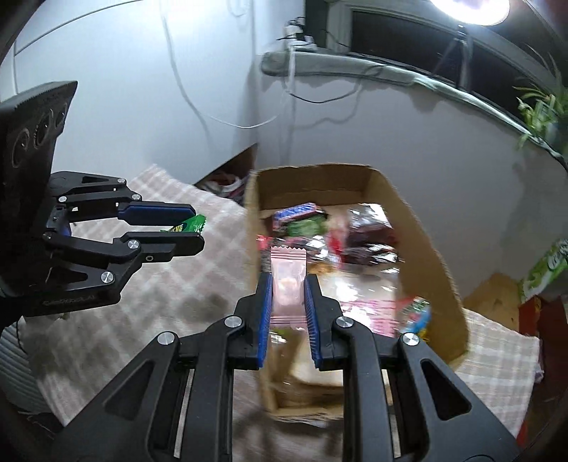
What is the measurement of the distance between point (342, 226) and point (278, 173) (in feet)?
0.346

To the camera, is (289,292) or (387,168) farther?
(387,168)

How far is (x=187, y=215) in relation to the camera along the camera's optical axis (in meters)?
0.151

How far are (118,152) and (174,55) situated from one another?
0.246 m

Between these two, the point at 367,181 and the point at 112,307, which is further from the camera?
the point at 367,181

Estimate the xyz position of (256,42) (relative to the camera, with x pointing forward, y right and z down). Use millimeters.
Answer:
(481, -88, -543)

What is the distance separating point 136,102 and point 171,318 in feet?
1.355

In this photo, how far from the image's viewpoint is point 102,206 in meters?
0.116

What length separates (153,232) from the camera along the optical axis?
0.378 feet

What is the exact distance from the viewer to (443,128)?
38.2cm

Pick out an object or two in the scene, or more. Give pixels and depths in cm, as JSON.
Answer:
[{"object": "pale pink sachet", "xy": [288, 284], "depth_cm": 12.7}, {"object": "open cardboard box", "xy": [419, 227], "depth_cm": 19.8}]

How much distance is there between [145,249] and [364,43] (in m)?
1.393

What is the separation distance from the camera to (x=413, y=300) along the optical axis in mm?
179

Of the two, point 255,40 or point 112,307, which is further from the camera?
point 255,40

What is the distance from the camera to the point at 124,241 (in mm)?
102

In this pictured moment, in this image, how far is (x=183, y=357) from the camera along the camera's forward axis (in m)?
0.061

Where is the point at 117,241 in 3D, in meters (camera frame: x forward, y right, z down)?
(0.099, -0.098, 0.010)

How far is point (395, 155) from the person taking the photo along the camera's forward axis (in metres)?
0.504
